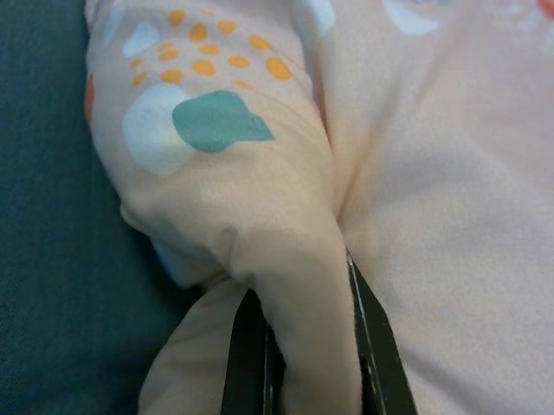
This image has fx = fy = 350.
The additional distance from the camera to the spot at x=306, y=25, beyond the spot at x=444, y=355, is 3 cm.
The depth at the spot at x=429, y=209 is 9 cm.
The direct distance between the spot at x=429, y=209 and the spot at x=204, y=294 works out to 7 cm.
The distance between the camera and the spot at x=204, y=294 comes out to 10 cm.
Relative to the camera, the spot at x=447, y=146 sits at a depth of 10 cm.
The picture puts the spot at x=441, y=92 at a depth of 11 cm.
